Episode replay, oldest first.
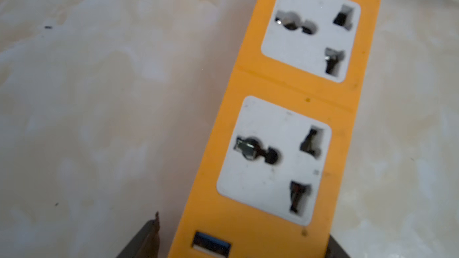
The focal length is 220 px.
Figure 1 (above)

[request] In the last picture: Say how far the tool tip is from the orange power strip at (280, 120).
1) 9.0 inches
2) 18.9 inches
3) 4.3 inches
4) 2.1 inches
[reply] 4
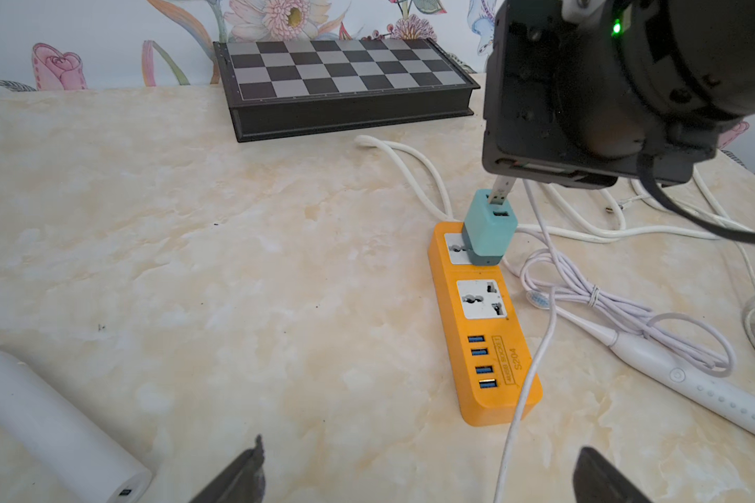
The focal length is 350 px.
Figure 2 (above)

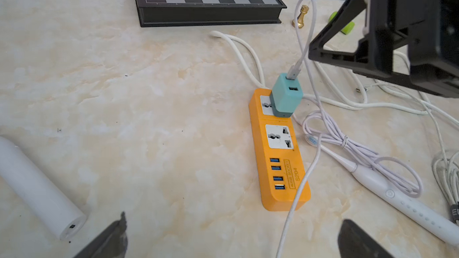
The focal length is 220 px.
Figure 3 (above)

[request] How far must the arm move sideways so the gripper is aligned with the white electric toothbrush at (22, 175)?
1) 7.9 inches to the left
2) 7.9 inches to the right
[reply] 1
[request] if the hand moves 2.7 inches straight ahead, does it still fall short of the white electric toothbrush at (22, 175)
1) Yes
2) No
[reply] 1
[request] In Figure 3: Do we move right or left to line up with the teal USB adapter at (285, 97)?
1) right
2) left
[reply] 1
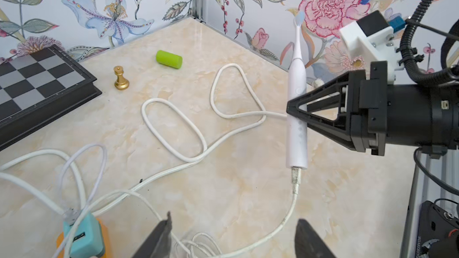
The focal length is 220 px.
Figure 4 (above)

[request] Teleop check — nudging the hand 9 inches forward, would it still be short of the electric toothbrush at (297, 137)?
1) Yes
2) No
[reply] 2
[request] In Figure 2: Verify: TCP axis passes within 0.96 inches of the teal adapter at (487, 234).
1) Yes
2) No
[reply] 2
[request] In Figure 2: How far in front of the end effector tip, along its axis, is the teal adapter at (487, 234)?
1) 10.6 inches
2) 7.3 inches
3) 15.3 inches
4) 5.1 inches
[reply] 2
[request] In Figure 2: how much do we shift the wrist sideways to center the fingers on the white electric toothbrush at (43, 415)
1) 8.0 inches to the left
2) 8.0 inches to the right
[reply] 1
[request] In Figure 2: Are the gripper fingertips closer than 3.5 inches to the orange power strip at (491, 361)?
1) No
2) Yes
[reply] 1
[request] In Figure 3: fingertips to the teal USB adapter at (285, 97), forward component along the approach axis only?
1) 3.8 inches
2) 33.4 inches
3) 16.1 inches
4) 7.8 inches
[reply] 4
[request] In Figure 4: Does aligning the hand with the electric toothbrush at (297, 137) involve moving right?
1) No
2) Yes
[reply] 2
